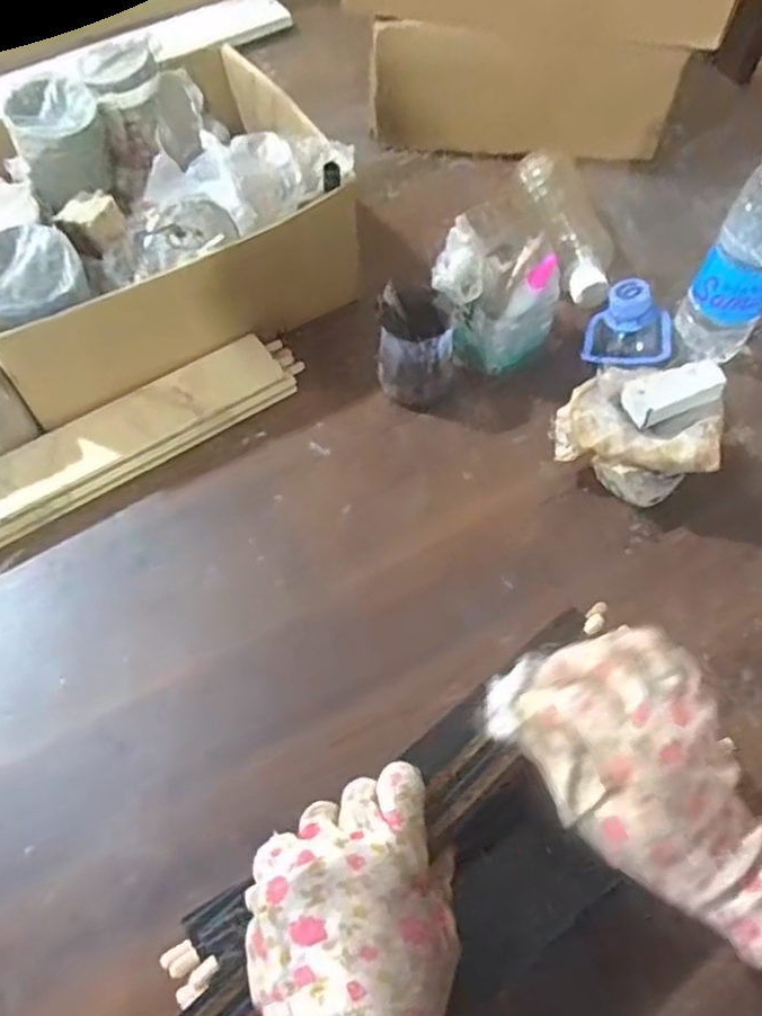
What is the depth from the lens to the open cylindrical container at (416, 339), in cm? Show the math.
Opposite edges: (419, 285), (414, 410)
True size across the view: about 10.6 cm
Size in pixels = sqrt((419 - 414)^2 + (410 - 285)^2) = 125 px
Focal length: about 720 px
Distance = focal length * true size / size in pixels = 720 * 10.6 / 125 = 61.1 cm
